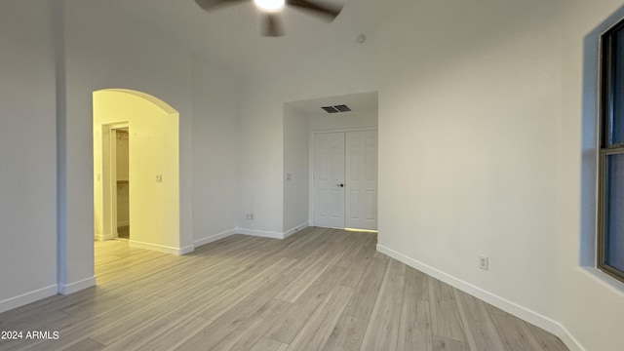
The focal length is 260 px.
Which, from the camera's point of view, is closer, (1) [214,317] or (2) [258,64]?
(1) [214,317]

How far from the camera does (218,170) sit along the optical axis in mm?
4637

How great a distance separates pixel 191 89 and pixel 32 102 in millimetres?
1880

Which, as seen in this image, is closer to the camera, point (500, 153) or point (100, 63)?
point (500, 153)

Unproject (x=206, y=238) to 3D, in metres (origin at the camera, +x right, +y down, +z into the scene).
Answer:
(-1.76, 1.04, 4.38)

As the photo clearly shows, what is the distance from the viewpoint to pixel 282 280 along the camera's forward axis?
293 cm

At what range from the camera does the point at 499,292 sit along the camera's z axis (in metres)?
2.30

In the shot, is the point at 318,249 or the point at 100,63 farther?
the point at 318,249

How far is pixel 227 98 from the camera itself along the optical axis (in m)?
4.80

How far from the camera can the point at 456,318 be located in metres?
2.16

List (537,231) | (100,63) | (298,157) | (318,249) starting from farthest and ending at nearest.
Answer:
(298,157) > (318,249) > (100,63) > (537,231)

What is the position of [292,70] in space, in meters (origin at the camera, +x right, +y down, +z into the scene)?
(-0.33, -1.83, 4.59)

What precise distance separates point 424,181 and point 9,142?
4005 millimetres

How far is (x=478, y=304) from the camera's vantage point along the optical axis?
2.37 meters

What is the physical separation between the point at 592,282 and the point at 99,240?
617 cm

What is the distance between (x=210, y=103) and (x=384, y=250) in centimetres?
364

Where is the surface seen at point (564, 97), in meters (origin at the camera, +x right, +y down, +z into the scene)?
(1.80, -0.56, 1.88)

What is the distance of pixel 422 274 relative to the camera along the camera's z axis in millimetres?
3092

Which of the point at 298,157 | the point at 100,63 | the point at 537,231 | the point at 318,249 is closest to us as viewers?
the point at 537,231

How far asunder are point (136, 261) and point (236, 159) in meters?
2.31

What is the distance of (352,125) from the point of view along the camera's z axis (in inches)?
214

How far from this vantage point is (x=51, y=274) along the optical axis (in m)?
2.50

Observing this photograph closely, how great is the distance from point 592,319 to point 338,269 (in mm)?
2176
